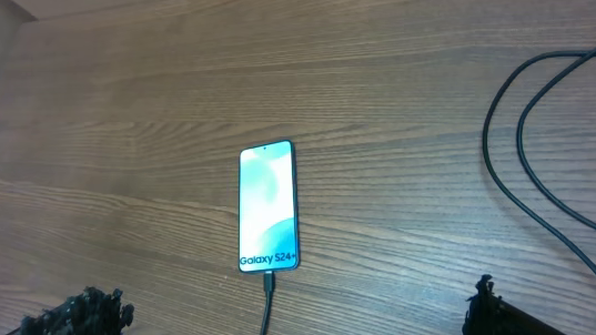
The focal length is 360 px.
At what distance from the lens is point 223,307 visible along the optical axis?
0.417 metres

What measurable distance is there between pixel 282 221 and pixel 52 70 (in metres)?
0.630

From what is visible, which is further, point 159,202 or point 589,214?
point 159,202

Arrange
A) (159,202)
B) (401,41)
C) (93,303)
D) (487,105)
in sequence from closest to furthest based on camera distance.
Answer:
1. (93,303)
2. (487,105)
3. (401,41)
4. (159,202)

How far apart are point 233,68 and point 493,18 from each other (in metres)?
0.346

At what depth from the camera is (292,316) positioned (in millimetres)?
386

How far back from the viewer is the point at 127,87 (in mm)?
622

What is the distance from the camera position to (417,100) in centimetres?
42.0

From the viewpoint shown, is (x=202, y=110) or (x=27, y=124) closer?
(x=202, y=110)

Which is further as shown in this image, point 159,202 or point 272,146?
point 159,202

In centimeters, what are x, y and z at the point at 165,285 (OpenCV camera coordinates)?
(-17.0, 15.2, 45.6)

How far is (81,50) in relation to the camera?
0.714 meters

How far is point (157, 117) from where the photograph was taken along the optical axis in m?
0.569

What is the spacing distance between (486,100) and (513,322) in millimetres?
368

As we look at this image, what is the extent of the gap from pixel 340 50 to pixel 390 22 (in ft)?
0.235

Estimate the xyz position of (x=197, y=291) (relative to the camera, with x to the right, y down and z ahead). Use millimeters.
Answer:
(-124, 152, 437)

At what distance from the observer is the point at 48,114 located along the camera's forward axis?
681 mm

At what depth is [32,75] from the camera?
74.9cm

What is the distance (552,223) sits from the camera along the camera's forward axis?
33.0 cm

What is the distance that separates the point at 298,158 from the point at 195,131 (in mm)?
174

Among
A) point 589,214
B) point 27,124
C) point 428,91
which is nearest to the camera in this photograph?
point 589,214

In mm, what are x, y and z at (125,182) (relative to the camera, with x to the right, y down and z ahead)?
(-262, 23, 544)

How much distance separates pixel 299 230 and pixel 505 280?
21.1 centimetres
